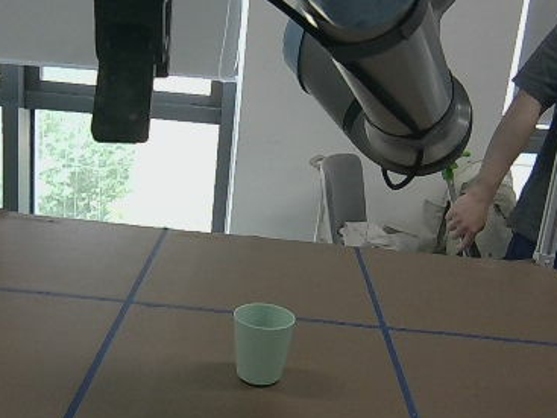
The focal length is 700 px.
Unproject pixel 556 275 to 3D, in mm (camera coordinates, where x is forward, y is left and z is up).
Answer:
(1439, -554, -134)

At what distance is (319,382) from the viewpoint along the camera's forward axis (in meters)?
0.908

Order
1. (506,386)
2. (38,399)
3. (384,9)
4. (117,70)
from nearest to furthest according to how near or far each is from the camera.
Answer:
1. (117,70)
2. (384,9)
3. (38,399)
4. (506,386)

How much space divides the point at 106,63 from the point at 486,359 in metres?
0.886

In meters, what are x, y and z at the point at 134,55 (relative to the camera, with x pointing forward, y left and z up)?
(0.274, 0.056, 0.060)

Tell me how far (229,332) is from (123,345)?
0.526ft

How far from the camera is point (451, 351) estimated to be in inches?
41.14

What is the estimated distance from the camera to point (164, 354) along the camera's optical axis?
929 millimetres

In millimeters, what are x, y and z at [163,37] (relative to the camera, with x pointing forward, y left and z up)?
(281, 46, 69)

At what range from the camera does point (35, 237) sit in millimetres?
1310

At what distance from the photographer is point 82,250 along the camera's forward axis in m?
1.275

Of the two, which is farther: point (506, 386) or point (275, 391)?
point (506, 386)

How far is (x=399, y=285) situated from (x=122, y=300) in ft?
1.665

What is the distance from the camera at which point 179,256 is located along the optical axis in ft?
4.298

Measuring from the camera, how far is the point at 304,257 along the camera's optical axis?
1.382m

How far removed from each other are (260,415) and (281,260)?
552 millimetres

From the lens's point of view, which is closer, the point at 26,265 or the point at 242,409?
the point at 242,409

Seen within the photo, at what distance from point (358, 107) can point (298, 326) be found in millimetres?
502

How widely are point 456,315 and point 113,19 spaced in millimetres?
1010

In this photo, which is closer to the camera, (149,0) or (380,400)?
(149,0)

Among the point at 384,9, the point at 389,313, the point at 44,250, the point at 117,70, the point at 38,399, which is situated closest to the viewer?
the point at 117,70

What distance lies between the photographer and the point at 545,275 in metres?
1.432

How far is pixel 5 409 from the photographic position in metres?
0.763
